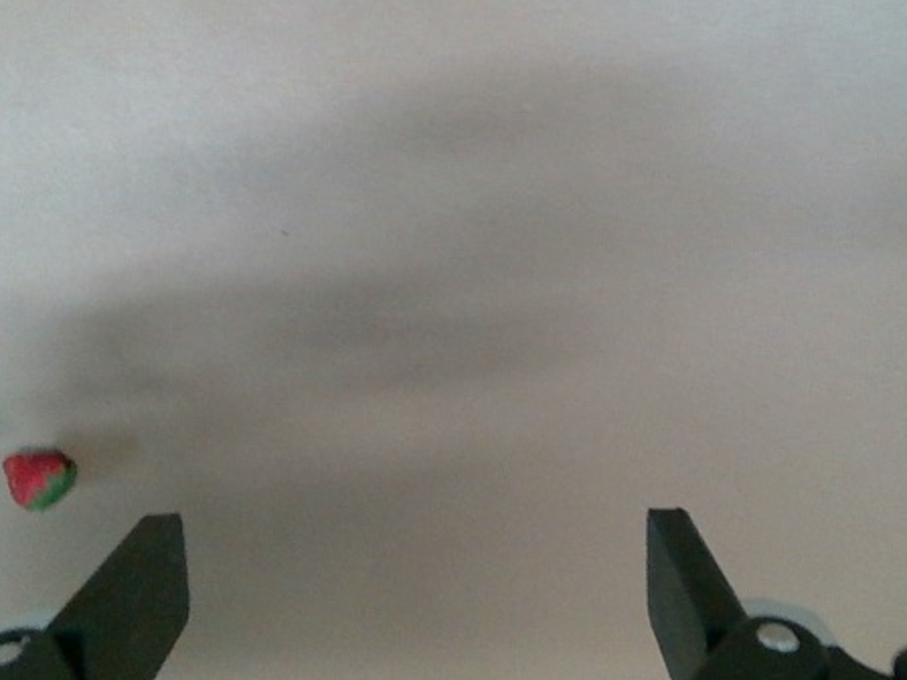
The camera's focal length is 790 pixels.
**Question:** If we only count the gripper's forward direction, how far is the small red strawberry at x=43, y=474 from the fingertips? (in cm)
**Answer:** 26.0 cm

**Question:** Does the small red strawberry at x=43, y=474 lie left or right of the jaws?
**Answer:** left

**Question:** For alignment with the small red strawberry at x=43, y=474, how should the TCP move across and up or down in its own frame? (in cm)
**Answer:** 22.3 cm to the left, 10.4 cm down

